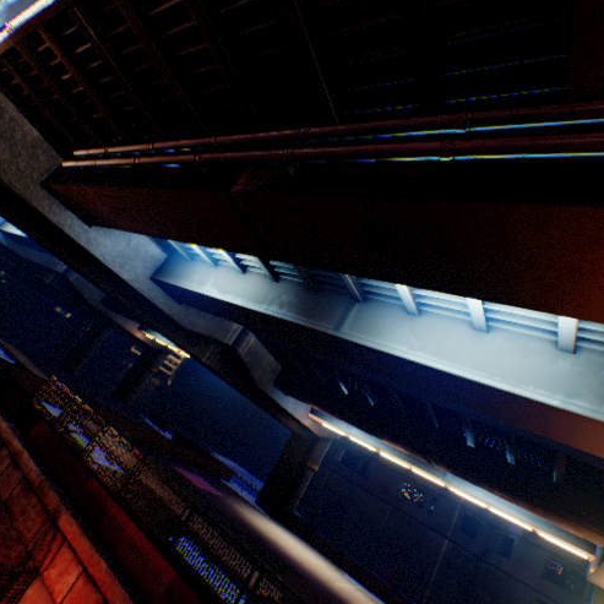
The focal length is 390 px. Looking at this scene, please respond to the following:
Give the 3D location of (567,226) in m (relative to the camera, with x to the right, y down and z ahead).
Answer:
(2.86, -0.82, 4.15)

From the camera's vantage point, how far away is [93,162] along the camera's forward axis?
11.3 m

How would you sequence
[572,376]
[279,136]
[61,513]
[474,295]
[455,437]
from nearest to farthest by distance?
[474,295], [279,136], [572,376], [61,513], [455,437]

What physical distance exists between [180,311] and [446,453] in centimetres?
1448

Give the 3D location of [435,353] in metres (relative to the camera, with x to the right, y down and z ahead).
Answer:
(3.28, 1.25, 9.54)

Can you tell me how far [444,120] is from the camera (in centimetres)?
509

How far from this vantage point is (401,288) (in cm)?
960

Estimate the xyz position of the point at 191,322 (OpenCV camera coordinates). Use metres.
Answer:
(-5.56, 1.04, 19.94)

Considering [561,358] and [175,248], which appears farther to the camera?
[175,248]

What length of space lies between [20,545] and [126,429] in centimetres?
1604

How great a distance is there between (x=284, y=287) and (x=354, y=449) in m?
33.9

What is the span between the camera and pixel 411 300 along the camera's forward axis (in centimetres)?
985

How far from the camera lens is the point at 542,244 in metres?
4.54

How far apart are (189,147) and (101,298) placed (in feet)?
126

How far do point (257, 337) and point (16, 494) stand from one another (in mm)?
13568

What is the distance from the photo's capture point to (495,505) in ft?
68.8

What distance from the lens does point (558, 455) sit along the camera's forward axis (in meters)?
14.1

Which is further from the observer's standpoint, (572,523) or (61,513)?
(572,523)

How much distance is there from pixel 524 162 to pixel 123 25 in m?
8.11

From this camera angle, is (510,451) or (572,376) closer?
(572,376)

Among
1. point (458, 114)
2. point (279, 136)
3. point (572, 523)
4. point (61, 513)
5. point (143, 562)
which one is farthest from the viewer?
point (572, 523)

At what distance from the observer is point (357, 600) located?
20689mm

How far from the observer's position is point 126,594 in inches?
347
